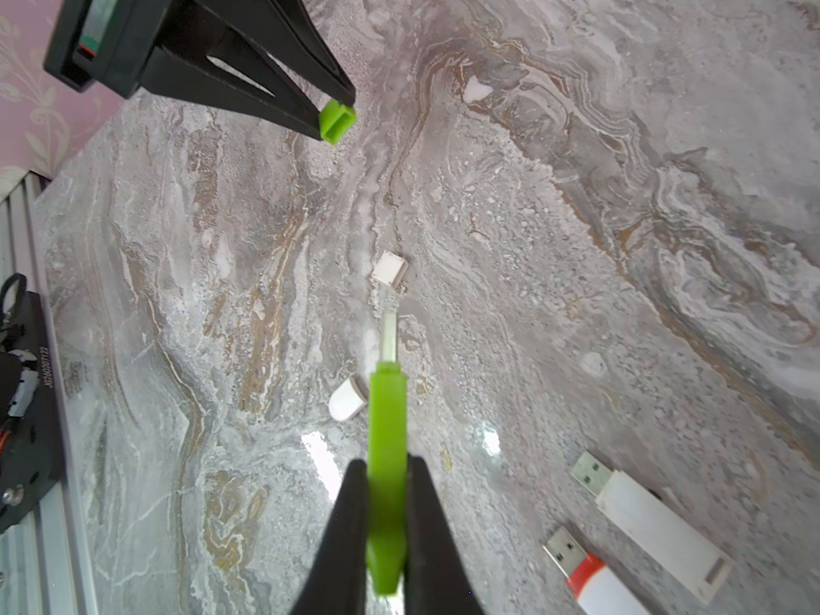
The long white USB drive seen at (670, 540) measures 0.7 inches across.
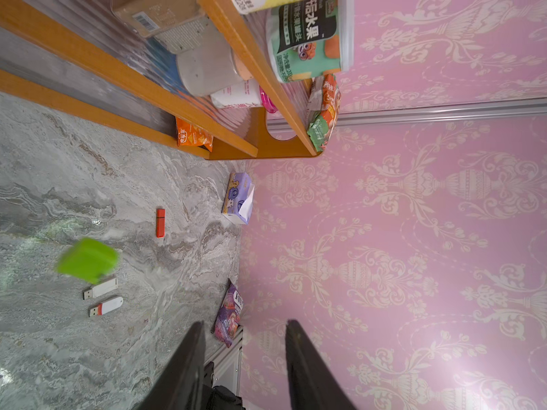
The small green cover seen at (90, 258) measures 2.9 inches across.
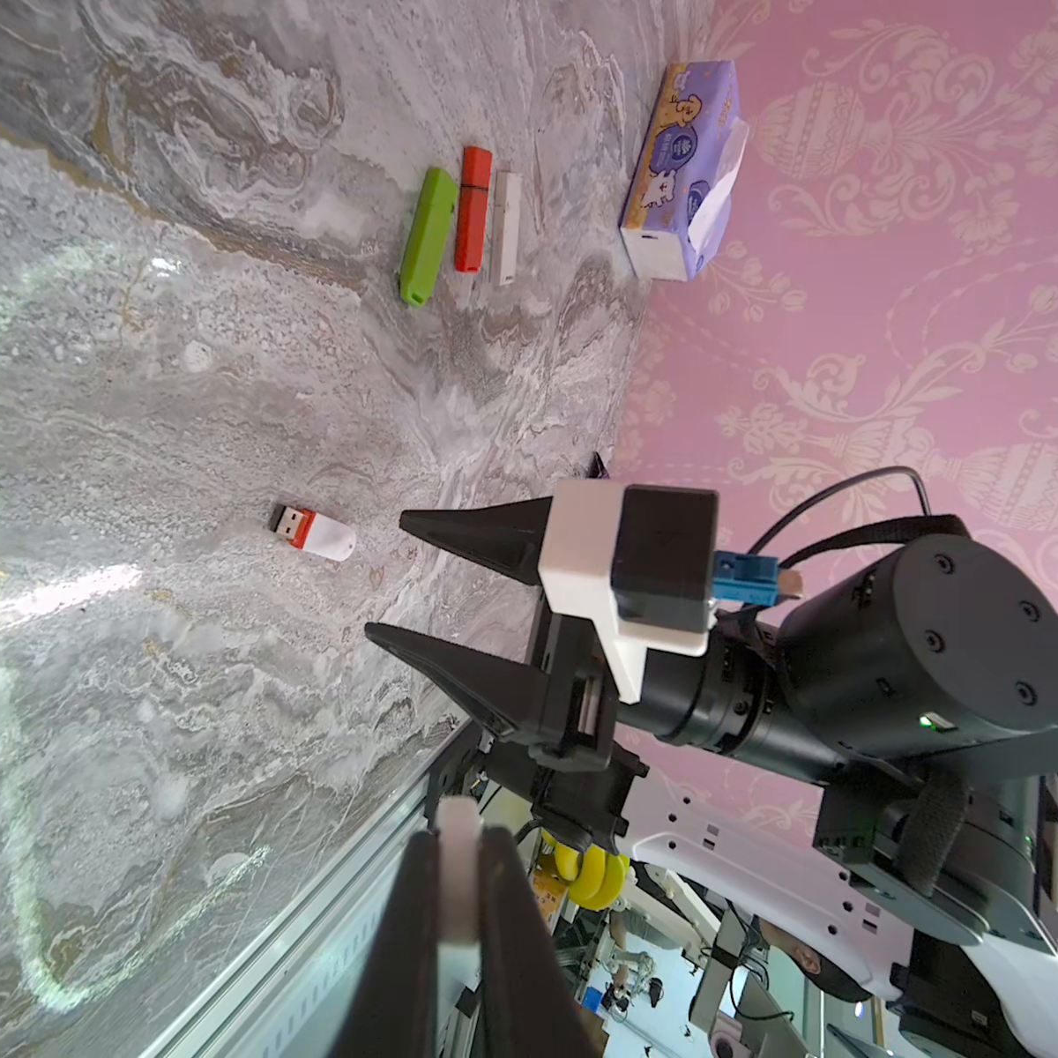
The tissue box measures 3.2 inches across.
